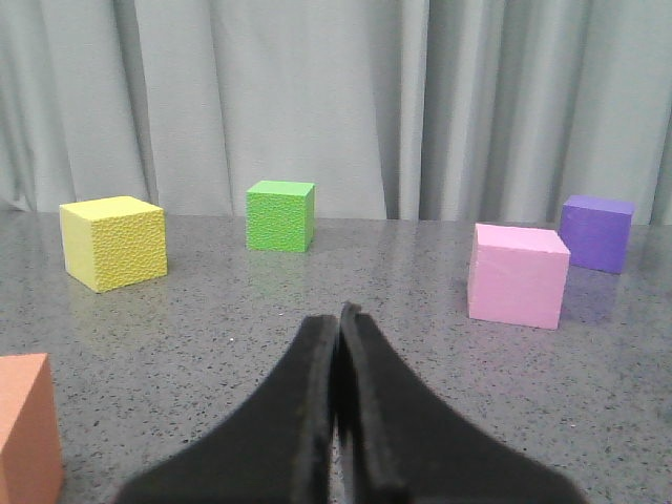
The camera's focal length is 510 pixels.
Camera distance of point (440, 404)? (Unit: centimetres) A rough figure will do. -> 8
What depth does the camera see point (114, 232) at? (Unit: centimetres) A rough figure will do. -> 41
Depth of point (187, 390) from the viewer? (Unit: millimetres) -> 290
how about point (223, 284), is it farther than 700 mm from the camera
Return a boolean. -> false
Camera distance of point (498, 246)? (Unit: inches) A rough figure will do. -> 15
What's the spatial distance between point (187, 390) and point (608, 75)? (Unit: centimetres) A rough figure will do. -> 62
